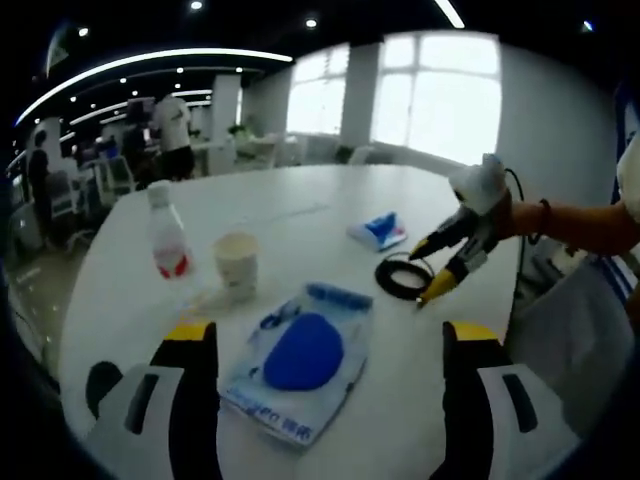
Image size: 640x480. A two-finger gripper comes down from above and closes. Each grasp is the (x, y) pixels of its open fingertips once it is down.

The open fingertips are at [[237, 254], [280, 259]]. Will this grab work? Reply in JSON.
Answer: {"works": false, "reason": "misses"}

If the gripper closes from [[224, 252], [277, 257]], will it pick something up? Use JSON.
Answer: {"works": false, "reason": "misses"}

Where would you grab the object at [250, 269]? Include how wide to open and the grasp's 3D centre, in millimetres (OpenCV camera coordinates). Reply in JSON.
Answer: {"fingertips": [[211, 276], [264, 273]], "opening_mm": 73, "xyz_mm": [-119, 53, 255]}

